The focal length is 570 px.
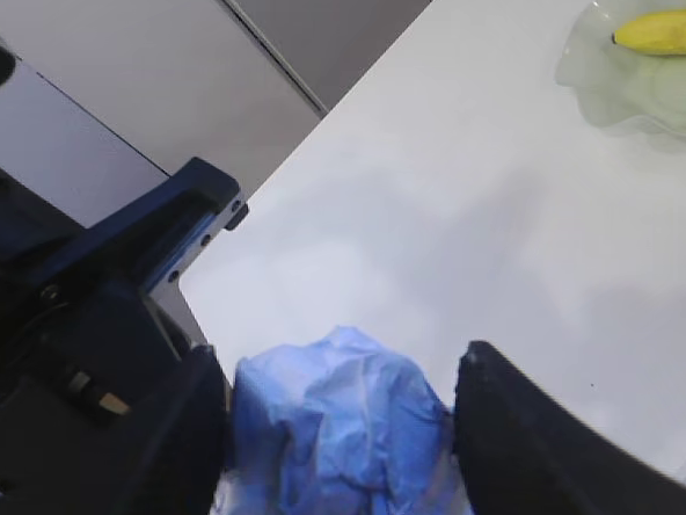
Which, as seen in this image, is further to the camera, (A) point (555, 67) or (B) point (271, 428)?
(A) point (555, 67)

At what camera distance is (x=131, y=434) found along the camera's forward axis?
84 millimetres

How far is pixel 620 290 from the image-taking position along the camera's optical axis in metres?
0.422

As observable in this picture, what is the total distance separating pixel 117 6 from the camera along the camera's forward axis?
1146 millimetres

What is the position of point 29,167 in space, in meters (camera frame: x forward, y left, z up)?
(1.276, 0.701, 0.201)

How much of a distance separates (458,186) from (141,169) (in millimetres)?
1029

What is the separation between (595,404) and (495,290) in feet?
0.407

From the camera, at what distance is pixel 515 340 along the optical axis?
1.477ft

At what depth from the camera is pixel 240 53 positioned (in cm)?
125.5

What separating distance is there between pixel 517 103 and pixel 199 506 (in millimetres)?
565

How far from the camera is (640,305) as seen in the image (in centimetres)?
40.8

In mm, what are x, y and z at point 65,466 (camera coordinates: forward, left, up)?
(76, 37, -27)

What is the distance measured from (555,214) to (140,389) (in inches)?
16.19

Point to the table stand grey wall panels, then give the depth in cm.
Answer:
(202, 53), 123.5 cm

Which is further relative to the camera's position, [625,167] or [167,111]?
[167,111]

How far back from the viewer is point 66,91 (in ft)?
4.006

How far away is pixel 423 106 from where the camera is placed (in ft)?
2.233

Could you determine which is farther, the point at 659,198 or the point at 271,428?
the point at 659,198
